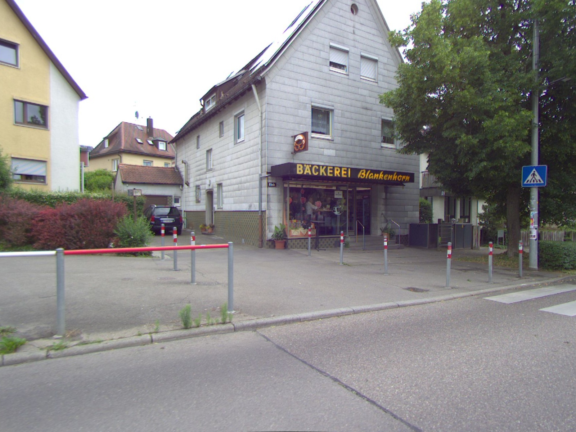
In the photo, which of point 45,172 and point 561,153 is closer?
point 561,153

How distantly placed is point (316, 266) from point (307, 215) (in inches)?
227

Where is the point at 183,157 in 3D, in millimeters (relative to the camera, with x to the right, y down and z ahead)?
(-6601, -3534, 22424)

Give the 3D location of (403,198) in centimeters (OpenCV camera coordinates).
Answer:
(578, -85, 1767)

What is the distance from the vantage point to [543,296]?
23.0ft

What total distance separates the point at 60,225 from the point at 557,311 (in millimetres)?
11890

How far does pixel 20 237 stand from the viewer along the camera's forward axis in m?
10.2

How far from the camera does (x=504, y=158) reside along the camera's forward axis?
10.9 m

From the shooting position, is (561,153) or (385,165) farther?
(385,165)

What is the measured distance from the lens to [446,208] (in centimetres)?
2394

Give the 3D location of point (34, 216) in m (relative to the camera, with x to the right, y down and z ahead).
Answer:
(-7.27, 0.00, 10.25)

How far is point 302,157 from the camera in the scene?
14.5 meters

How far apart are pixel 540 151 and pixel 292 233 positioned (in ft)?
30.8

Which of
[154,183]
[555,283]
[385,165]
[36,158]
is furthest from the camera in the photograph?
[154,183]

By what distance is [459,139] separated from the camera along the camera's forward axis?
10.2m

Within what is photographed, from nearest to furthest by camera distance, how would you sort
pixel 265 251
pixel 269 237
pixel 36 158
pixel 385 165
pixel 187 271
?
pixel 187 271 → pixel 265 251 → pixel 269 237 → pixel 385 165 → pixel 36 158

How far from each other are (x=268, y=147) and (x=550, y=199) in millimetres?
10337

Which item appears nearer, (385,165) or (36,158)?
(385,165)

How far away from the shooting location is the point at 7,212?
10.1 metres

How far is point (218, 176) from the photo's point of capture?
58.4 feet

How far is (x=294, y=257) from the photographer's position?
10878 mm

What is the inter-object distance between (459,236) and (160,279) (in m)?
15.7

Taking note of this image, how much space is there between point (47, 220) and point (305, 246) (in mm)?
8295
